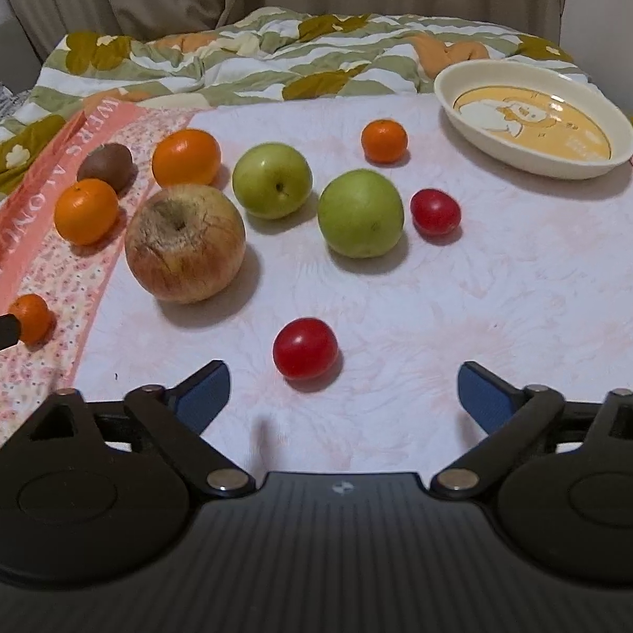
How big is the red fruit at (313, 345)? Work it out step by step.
Real span: about 3.2 cm
Edges: (273, 356), (336, 340)
Span in pixels = sqrt((336 - 273)^2 + (356 - 340)^2) = 65 px
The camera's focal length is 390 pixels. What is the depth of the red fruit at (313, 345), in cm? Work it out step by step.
Depth = focal length * real span / span in pixels = 390 * 3.2 / 65 = 19.2 cm
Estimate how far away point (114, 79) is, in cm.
85.2
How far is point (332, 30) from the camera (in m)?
1.051
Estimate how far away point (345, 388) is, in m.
0.196
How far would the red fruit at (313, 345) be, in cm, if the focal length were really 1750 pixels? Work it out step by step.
Depth = focal length * real span / span in pixels = 1750 * 3.2 / 65 = 86.2 cm
